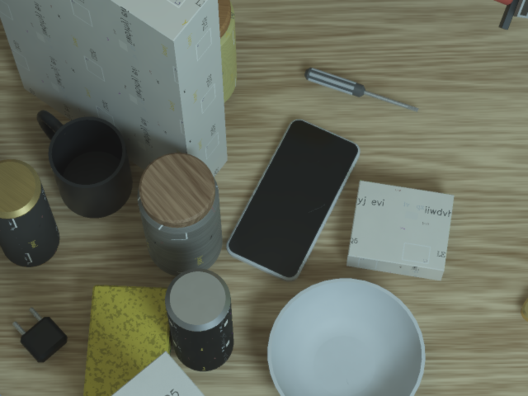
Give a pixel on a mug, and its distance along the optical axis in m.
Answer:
(88,163), 1.434 m

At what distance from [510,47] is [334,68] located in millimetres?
169

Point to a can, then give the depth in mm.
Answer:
(25, 216), 1288 mm

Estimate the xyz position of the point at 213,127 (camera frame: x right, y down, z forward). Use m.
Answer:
(-0.044, -0.060, 1.336)

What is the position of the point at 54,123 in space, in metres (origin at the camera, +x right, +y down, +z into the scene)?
(-0.185, -0.066, 1.380)

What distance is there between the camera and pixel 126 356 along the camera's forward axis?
1342mm

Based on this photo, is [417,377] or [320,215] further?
[320,215]

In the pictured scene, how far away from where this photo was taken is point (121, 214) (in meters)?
1.421

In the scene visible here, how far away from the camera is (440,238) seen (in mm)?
1381

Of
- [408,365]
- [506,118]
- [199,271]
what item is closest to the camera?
[199,271]

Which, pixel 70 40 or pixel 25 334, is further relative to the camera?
pixel 25 334

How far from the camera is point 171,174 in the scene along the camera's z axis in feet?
4.214

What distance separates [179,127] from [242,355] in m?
0.227

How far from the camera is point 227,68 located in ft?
4.580

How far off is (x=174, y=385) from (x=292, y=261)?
0.905ft

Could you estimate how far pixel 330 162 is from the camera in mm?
1430

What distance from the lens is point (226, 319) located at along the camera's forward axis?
4.138 feet

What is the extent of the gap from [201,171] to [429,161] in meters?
0.256

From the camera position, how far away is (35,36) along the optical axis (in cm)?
131.5
